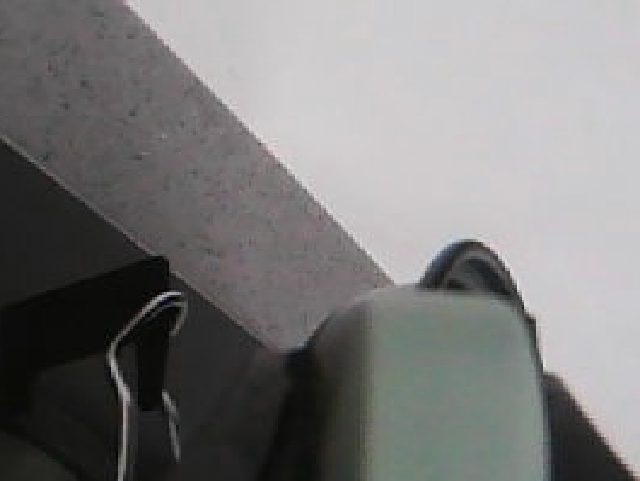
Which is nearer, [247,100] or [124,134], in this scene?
[124,134]

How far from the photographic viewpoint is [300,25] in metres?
0.46

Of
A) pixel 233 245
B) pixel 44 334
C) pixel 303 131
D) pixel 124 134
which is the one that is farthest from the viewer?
pixel 303 131

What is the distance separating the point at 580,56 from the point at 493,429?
15.85 inches

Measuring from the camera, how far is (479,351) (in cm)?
9.7

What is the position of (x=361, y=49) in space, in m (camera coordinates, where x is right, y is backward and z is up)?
(0.016, -0.474, 0.077)

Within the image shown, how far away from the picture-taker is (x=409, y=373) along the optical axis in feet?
0.31

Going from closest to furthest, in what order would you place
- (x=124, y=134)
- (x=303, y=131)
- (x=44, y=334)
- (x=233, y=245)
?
(x=44, y=334)
(x=124, y=134)
(x=233, y=245)
(x=303, y=131)

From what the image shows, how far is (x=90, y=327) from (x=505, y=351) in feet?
0.70

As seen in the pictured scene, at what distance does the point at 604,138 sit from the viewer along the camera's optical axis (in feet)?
1.71

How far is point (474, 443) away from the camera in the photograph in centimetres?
9.2

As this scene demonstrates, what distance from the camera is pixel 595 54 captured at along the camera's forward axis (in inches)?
18.59

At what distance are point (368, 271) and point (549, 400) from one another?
0.50 meters

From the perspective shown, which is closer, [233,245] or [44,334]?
[44,334]

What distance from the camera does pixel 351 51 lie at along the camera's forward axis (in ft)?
1.56

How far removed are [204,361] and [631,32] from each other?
21.0 centimetres

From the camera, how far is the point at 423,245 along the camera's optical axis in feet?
1.97

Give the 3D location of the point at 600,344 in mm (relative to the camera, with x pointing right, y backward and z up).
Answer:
(165, -691, -61)

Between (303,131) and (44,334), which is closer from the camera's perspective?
(44,334)

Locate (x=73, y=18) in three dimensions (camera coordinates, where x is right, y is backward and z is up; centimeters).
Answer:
(-8.6, -42.0, 7.8)

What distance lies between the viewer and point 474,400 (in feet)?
0.31

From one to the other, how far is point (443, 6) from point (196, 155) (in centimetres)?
11.4

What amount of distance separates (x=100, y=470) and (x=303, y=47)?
207mm
